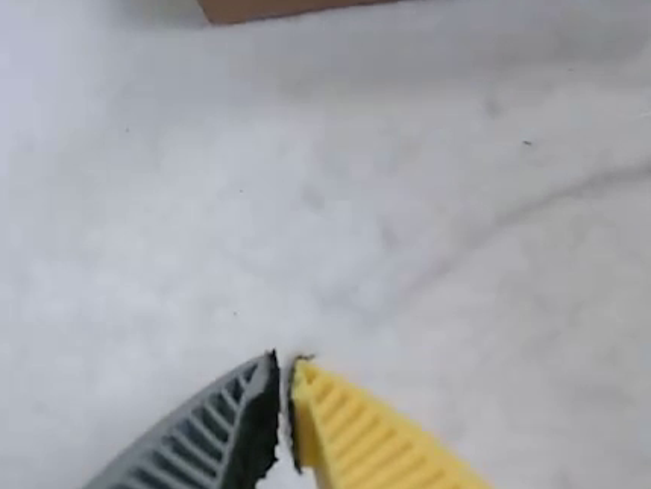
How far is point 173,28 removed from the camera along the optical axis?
262 millimetres

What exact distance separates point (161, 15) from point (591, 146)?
0.547 ft

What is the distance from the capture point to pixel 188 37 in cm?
25.8

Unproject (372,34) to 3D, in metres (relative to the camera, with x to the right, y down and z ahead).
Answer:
(0.016, -0.072, 0.236)

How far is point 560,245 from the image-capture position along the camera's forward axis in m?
0.184

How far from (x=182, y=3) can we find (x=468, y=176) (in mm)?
138

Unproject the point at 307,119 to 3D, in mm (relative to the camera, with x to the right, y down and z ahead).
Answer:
(-6, -41, 223)

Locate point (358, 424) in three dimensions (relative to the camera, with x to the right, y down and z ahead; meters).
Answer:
(0.006, 0.030, 0.113)

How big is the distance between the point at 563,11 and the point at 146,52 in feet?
0.486

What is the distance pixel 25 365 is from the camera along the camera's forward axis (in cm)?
20.4

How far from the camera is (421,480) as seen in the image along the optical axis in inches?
3.85

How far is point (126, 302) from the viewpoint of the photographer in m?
0.206

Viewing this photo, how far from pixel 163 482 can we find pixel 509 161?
0.464 ft

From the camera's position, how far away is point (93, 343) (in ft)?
0.663

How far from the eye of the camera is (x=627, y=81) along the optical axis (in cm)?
20.2

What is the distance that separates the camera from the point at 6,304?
0.215 meters

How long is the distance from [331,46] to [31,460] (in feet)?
0.526

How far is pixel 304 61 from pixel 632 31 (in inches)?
4.11
